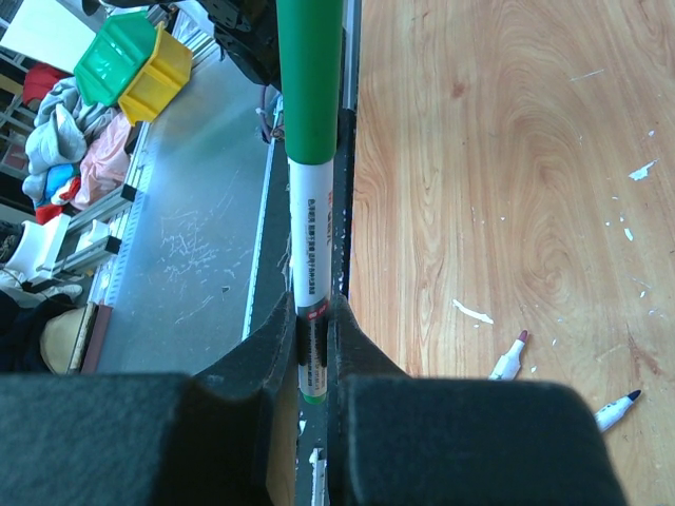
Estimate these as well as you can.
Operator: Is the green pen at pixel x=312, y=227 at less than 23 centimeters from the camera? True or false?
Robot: true
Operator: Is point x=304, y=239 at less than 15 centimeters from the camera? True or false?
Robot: true
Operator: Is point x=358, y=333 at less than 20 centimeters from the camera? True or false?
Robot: true
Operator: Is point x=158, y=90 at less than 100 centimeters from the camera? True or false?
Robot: true
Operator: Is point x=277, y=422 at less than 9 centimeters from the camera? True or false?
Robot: true
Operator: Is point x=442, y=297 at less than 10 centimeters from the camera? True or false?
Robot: false
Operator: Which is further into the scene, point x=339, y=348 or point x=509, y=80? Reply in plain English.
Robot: Point x=509, y=80 is deeper.
